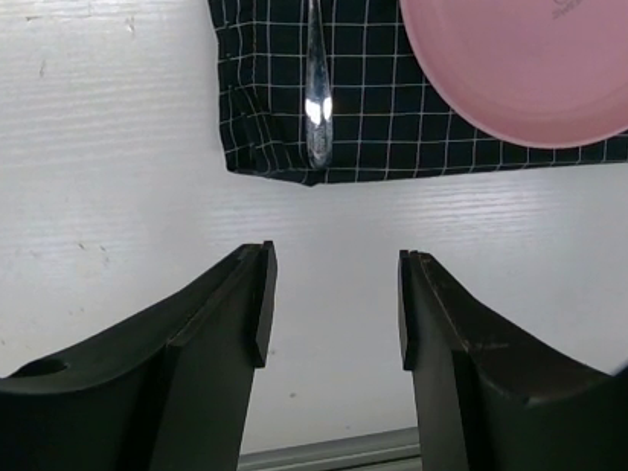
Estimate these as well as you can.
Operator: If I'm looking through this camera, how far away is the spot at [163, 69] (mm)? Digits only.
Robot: 311
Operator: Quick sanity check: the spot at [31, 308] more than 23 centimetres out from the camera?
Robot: Yes
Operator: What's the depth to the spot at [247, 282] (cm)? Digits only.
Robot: 13.3
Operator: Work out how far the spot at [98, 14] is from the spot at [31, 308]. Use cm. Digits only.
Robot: 17.4
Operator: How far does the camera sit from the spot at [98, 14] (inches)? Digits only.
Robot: 11.6
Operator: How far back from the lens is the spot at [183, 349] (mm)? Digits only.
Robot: 88
